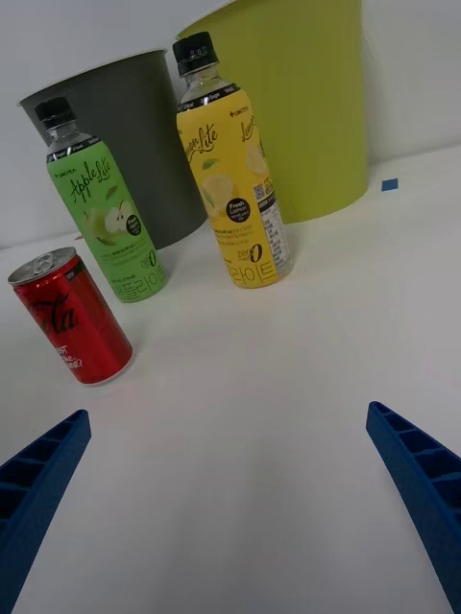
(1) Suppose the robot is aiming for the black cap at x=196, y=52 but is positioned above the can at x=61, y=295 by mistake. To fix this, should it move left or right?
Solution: right
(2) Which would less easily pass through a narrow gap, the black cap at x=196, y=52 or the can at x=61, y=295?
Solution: the can
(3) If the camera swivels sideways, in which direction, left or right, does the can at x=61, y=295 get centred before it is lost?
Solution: left
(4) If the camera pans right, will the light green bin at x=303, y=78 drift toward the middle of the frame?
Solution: yes
